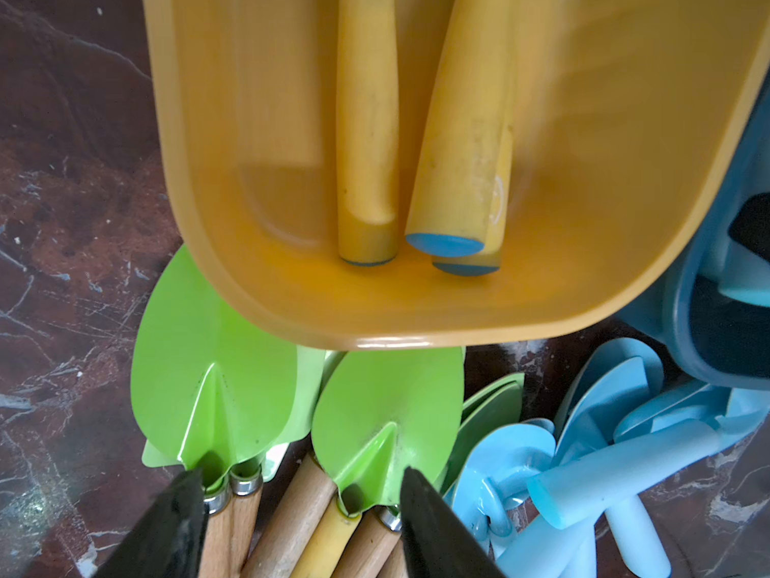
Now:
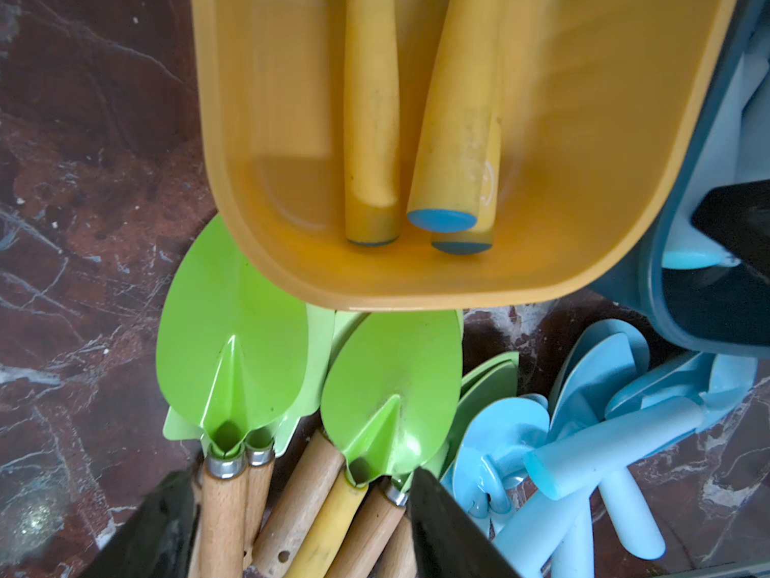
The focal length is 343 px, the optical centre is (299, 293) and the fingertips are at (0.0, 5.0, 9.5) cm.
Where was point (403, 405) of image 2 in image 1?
[400, 432]
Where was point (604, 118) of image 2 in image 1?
[630, 126]
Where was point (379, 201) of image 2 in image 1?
[375, 218]
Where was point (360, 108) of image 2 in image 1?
[354, 114]
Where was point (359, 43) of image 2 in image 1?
[352, 40]
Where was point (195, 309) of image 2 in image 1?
[172, 337]
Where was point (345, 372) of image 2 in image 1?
[337, 400]
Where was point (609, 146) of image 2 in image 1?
[636, 159]
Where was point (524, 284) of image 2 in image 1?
[537, 317]
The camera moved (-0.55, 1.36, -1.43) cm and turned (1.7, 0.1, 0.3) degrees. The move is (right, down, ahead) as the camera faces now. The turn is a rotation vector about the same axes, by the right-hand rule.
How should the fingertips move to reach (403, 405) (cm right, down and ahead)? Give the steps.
Match in image 1: (400, 432)
Lens distortion: small
Corrected for the turn = (400, 432) rotated by (-1.7, -0.1, -0.3) degrees = (401, 443)
Parallax in y = 443 - 405 = 38 px
Pixels from centre = 443 - 293 = 150 px
Depth = (focal length * move down - pixels from centre * move ahead) / parallax = (343 * 1.36 - 150 * (-1.43)) / 38 = (466.48 - (-214.5)) / 38 = 680.98 / 38 = 17.9 cm
Right of the camera ≈ 5.5 cm
Down from the camera ≈ 5.5 cm
From the fingertips = (right, down, depth) - fingertips = (5.5, 5.5, 17.9) - (0.0, 5.0, 9.5) = (5.5, 0.5, 8.4) cm
Between the fingers? no
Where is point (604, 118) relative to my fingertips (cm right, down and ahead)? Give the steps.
Match in image 1: (630, 126)
Lens distortion: small
Corrected for the turn = (630, 126) rotated by (-1.7, -0.1, -0.3) degrees = (623, 137)
Parallax in x = 623 - 604 = 19 px
Pixels from centre = 623 - 299 = 324 px
Depth = (focal length * move right - pixels from centre * move ahead) / parallax = (343 * (-0.55) - 324 * (-1.43)) / 19 = (-188.65 - (-463.32)) / 19 = 274.67 / 19 = 14.5 cm
Right of the camera ≈ 13.0 cm
Down from the camera ≈ -6.9 cm
From the fingertips = (right, down, depth) - fingertips = (13.0, -6.9, 14.5) - (0.0, 5.0, 9.5) = (13.0, -11.9, 5.0) cm
Between the fingers? no
